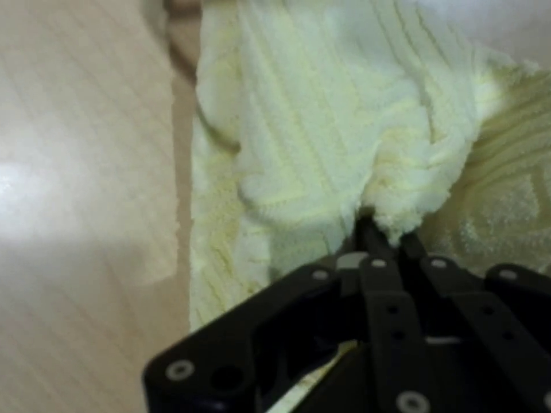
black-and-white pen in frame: no
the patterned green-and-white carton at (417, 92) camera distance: not visible
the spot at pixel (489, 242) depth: 164 mm
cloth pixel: (314, 115)
